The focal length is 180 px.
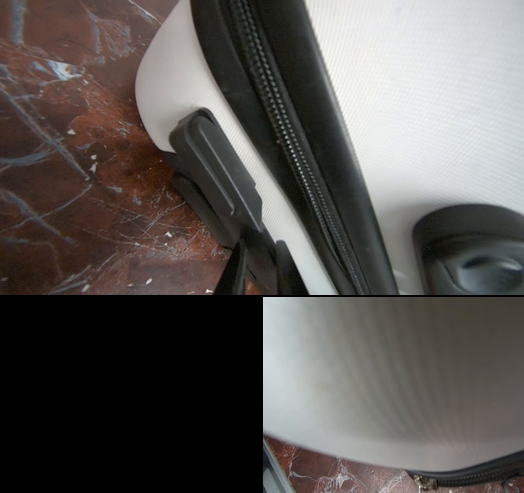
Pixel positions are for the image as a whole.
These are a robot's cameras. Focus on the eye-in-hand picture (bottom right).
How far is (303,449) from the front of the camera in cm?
31.4

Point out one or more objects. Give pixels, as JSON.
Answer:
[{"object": "white shell", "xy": [417, 358]}]

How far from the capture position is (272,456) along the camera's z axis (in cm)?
34.7

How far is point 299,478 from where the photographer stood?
29.6cm

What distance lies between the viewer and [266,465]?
344mm

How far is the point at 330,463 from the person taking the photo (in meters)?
0.28

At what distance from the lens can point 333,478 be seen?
26.2 centimetres

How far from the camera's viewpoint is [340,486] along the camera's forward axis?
252 mm
